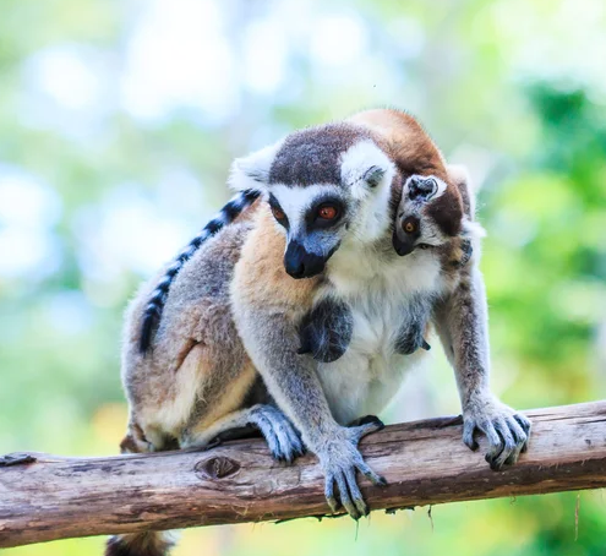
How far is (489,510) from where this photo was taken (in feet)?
22.9

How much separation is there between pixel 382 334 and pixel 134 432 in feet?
4.57

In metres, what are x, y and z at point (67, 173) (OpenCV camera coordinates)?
(-3.22, -1.43, 12.22)

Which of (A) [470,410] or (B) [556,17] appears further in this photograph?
(B) [556,17]

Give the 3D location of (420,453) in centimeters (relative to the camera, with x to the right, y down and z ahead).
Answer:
(47, 70, 352)

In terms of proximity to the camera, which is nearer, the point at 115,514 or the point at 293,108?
the point at 115,514

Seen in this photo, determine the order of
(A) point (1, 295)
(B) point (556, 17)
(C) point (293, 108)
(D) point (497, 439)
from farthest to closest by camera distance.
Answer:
(C) point (293, 108) → (A) point (1, 295) → (B) point (556, 17) → (D) point (497, 439)

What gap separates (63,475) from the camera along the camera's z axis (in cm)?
361

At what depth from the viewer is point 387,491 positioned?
139 inches

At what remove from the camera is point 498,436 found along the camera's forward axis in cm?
343

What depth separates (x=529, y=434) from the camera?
3.48 meters

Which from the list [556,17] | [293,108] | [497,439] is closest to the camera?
[497,439]

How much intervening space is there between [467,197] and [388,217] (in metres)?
0.49

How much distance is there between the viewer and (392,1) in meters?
15.1

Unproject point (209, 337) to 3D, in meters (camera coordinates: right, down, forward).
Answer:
(-0.43, 0.28, 4.14)

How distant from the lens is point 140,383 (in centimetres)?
432

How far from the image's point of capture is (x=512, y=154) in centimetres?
797

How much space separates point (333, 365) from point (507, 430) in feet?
2.92

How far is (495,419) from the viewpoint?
138 inches

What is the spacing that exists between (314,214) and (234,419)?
42.5 inches

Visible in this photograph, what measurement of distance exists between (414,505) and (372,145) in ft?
4.94

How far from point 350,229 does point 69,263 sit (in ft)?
28.6
